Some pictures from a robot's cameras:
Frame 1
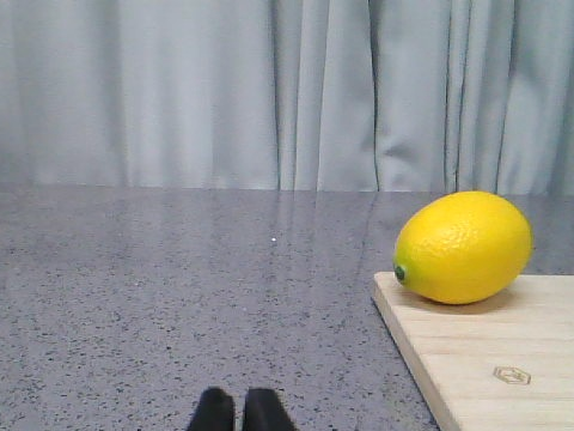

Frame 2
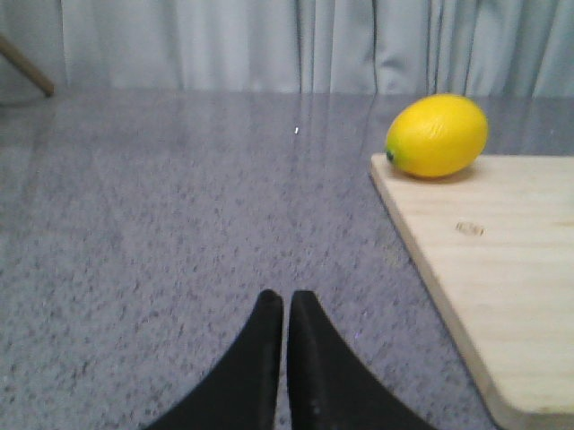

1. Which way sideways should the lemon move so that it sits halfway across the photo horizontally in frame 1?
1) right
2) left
2) left
